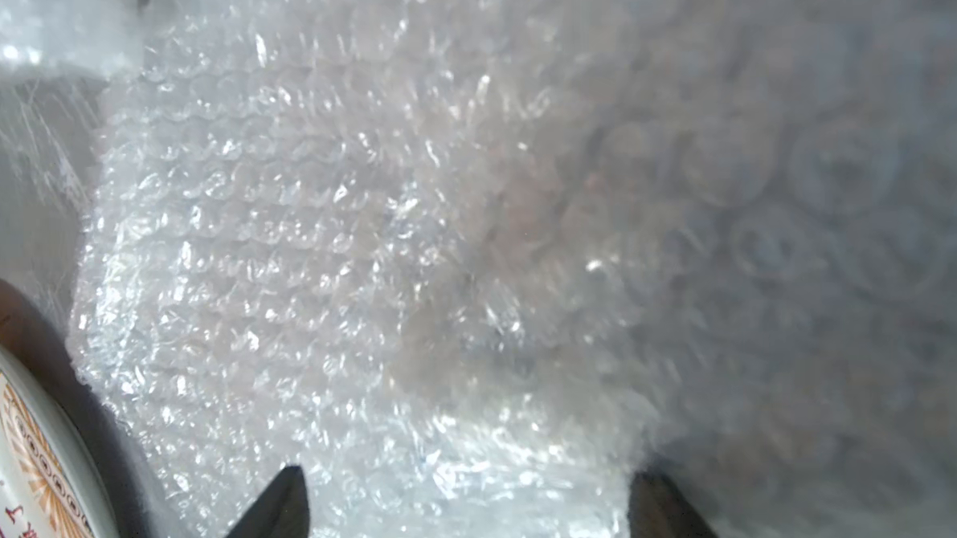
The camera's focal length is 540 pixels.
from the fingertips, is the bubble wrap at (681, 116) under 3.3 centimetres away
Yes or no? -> no
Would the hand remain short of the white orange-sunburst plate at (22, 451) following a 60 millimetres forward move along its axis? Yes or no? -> yes
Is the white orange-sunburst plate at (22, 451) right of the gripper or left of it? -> Confirmed: left.
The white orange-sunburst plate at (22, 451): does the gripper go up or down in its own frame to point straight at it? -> It's down.
